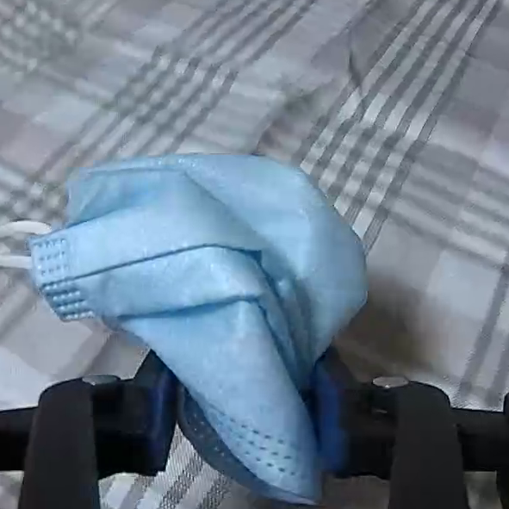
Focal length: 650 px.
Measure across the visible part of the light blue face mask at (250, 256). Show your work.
Physical size ≈ 4.5 cm
Endpoints: (159, 357), (314, 187)
Apparent size = √((314 − 159)² + (357 − 187)²) = 230 px
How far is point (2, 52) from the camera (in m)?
0.33
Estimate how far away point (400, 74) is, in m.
0.31
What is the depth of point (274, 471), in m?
0.10
